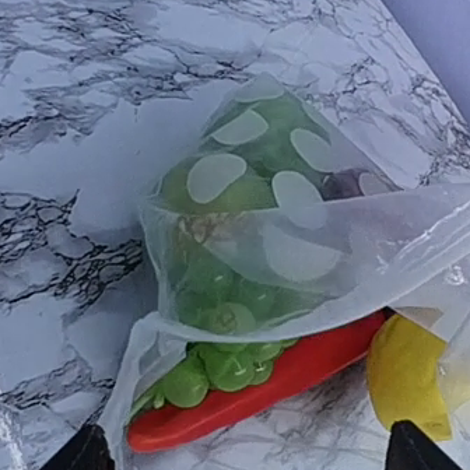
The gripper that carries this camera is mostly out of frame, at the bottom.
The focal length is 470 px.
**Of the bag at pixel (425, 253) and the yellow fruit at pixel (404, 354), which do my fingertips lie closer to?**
bag

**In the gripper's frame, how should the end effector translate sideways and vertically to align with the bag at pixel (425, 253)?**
4.6 cm to the right and 2.7 cm up

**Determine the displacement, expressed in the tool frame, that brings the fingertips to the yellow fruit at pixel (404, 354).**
7.9 cm to the right, 7.3 cm down and 10.5 cm forward

